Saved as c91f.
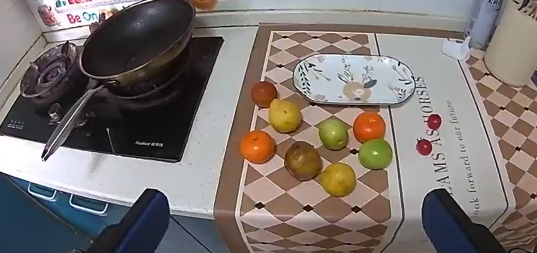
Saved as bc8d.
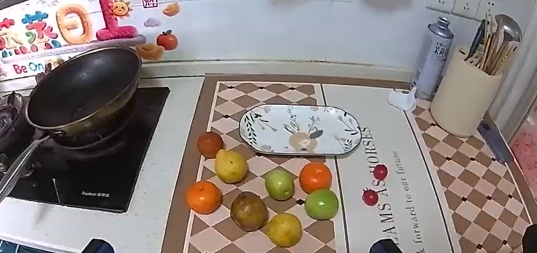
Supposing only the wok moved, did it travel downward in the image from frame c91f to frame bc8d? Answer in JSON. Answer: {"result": "yes"}
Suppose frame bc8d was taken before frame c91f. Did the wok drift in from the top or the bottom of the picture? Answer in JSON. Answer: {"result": "the bottom"}
